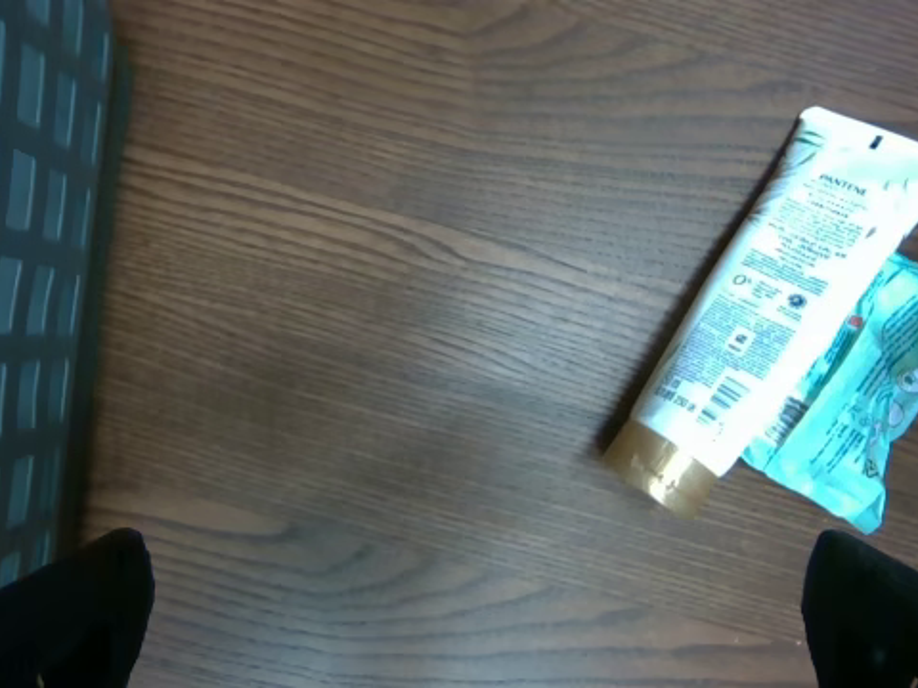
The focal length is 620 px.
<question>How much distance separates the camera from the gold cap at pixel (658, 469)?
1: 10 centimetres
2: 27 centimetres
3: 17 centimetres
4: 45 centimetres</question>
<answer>2</answer>
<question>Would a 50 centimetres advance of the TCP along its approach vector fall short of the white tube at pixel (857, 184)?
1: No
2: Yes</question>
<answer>1</answer>
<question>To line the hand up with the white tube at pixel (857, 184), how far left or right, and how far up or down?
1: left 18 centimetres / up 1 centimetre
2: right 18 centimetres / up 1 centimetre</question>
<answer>2</answer>
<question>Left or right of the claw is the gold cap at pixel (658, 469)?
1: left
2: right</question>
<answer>2</answer>
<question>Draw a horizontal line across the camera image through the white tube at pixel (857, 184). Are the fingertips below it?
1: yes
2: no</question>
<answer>1</answer>
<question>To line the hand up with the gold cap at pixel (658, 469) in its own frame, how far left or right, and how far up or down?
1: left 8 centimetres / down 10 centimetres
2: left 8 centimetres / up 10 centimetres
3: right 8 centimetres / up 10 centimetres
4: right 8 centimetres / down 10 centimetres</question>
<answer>4</answer>
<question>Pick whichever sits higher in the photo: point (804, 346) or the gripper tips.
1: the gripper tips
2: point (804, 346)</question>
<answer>2</answer>
